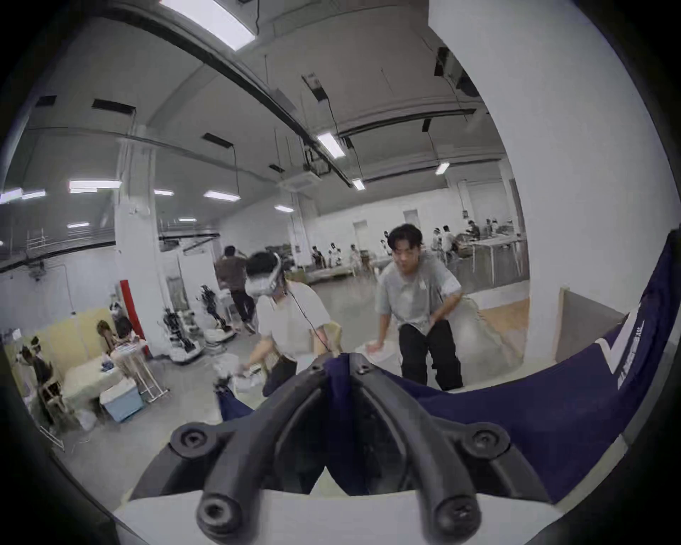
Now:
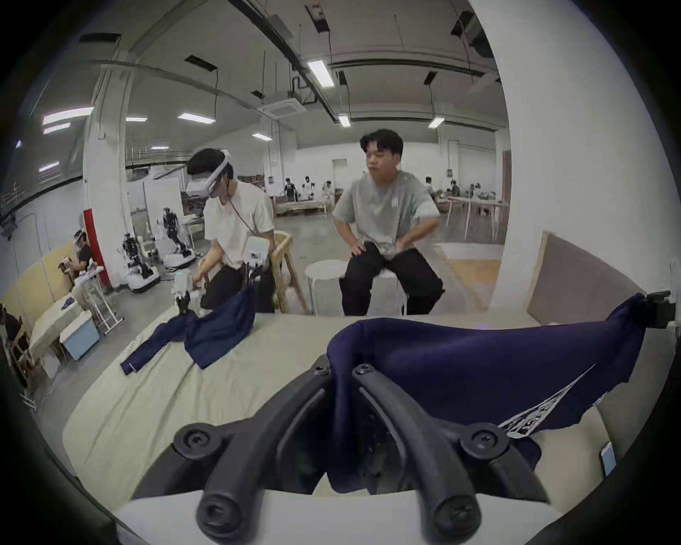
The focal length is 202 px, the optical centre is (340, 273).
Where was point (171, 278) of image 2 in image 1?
[214, 353]
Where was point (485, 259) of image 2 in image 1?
[514, 301]
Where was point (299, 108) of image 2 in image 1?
[315, 180]
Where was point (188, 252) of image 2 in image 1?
[229, 328]
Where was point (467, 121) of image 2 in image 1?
[470, 159]
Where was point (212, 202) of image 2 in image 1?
[264, 299]
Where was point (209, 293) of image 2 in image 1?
[271, 384]
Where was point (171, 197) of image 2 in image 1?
[205, 272]
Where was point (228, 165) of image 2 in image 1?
[279, 273]
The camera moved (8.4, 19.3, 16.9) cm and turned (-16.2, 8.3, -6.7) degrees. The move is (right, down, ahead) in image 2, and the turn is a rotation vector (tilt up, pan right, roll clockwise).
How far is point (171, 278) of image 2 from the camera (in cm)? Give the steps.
Same point in image 1: (214, 353)
Lens distortion: too large to triangulate
Depth by eye ~ 253.5 cm
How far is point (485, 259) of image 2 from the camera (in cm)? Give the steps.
Same point in image 1: (514, 301)
Lens distortion: too large to triangulate
Depth by eye ~ 238.6 cm
